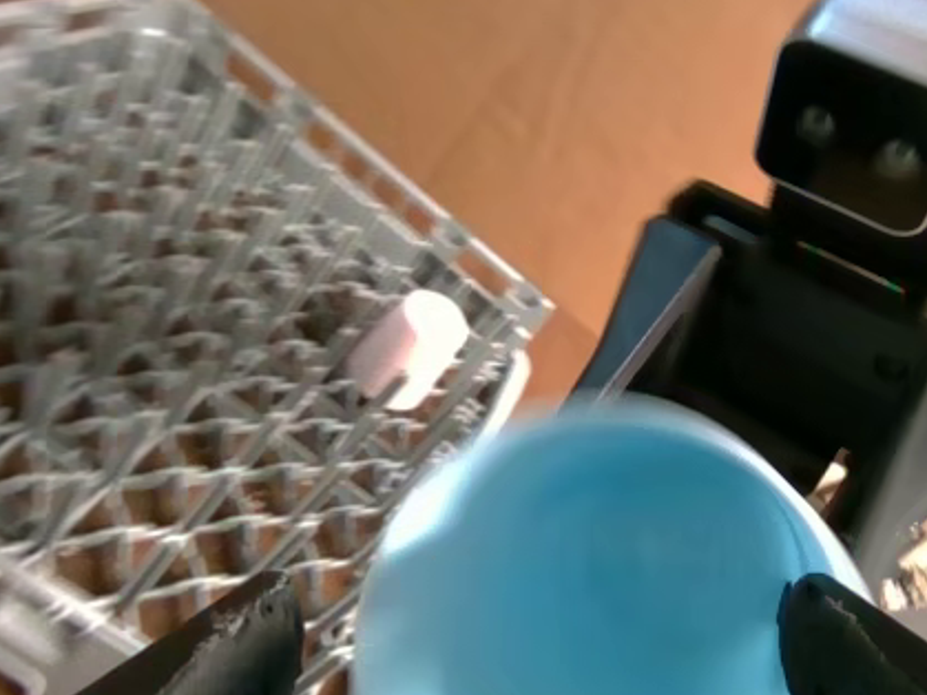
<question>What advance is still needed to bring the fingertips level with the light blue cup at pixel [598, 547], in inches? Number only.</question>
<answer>0.6</answer>
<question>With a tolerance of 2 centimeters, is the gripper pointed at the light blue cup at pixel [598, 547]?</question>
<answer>yep</answer>
